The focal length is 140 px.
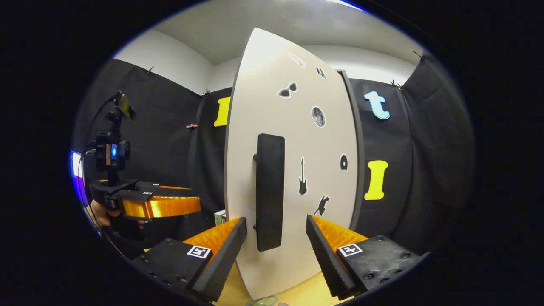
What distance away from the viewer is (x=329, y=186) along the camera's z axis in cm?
24.2

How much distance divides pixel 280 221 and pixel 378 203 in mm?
954

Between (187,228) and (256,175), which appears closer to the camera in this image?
(256,175)

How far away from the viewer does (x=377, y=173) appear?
0.72 metres

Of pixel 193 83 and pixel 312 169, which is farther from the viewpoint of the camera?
pixel 193 83

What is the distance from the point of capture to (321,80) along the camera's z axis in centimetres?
26.6

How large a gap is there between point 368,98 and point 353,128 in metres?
0.71

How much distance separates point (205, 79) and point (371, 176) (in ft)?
7.04

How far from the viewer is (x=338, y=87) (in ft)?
1.05

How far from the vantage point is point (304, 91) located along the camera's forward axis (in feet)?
0.72

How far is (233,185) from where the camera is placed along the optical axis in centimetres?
13.7

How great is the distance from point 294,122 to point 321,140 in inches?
2.75

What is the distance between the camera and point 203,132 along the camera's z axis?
103.5cm

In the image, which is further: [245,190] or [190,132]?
[190,132]

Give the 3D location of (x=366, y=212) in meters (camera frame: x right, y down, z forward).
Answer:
(0.661, 0.452, 0.716)

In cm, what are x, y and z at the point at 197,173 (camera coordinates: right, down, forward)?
(-62.7, 16.1, 100.5)

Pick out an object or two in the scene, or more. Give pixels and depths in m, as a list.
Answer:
- black vertical handle (270, 191): 0.149 m

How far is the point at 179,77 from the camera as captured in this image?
3.489 feet
